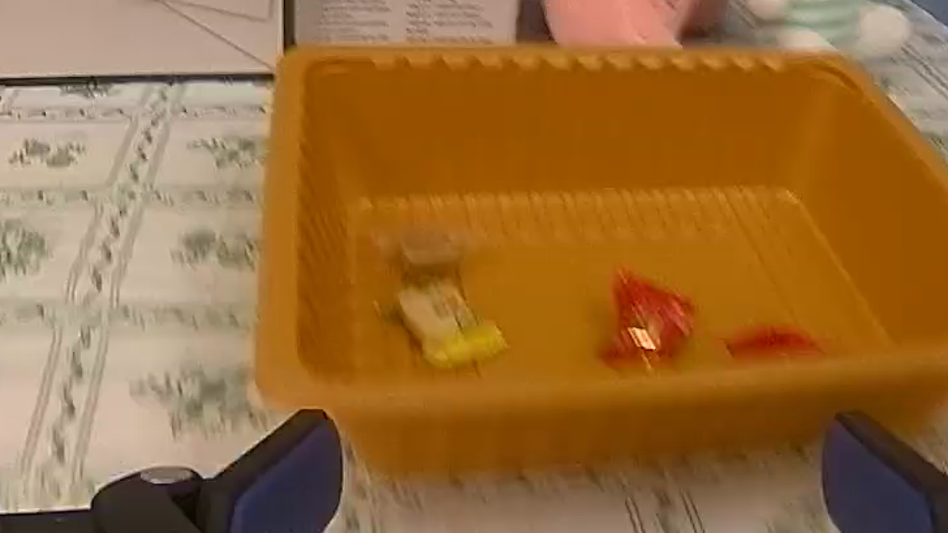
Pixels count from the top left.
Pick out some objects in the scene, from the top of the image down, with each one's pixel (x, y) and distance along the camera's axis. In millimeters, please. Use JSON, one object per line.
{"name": "red wrapped candy", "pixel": [653, 322], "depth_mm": 356}
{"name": "red wrapped candy", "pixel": [763, 340], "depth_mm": 370}

